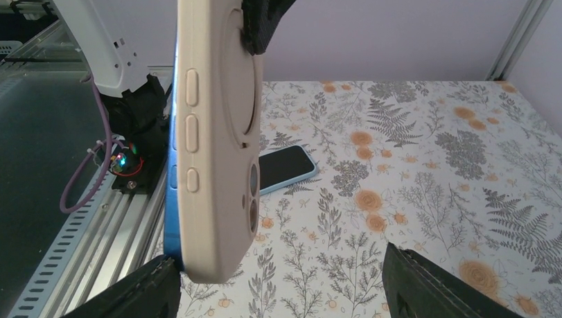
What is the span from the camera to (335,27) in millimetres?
684

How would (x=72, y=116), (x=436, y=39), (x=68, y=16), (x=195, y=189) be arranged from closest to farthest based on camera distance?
(x=195, y=189) < (x=68, y=16) < (x=72, y=116) < (x=436, y=39)

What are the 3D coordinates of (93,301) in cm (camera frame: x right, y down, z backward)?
(-4.1, 3.1, -6.4)

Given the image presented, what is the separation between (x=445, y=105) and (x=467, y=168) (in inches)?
7.16

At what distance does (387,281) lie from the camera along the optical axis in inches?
3.75

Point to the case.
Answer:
(215, 134)

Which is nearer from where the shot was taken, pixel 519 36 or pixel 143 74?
pixel 143 74

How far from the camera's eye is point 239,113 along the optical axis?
0.387ft

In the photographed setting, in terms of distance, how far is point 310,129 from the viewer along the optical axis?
1.951ft

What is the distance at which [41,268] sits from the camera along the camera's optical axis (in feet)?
1.324

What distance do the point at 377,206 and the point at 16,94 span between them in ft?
2.806

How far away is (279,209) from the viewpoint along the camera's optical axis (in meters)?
0.465

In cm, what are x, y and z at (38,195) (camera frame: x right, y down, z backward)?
(-40.5, 6.1, -49.1)

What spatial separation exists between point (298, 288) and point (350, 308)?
0.225 ft

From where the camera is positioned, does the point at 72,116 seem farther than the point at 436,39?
No

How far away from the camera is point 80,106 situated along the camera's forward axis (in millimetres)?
666

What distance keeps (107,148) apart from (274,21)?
0.427m

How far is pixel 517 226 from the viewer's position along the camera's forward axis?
1.413 ft
